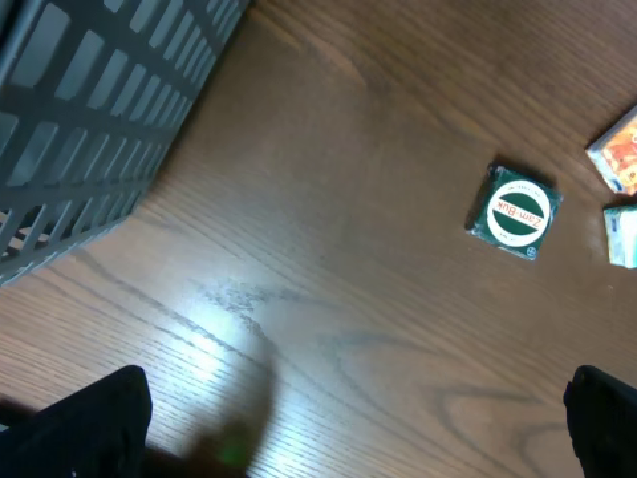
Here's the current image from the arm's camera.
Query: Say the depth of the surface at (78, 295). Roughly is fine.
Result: roughly 15 inches
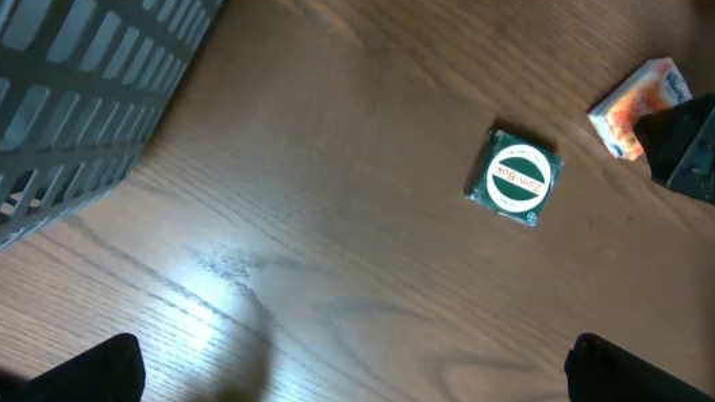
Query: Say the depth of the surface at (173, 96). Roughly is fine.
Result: roughly 14 inches
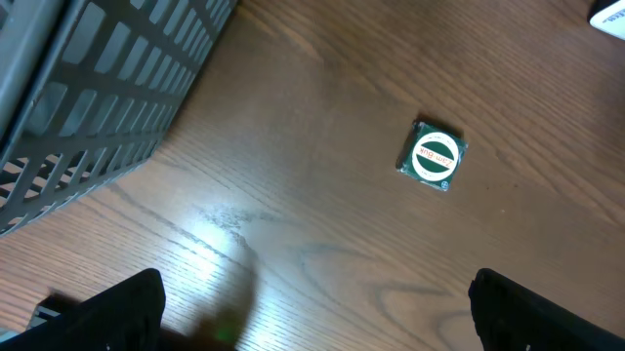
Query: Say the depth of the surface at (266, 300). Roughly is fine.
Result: roughly 16 inches
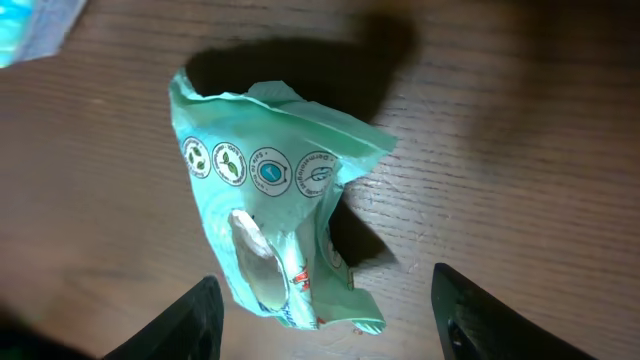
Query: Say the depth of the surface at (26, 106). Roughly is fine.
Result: roughly 6 inches
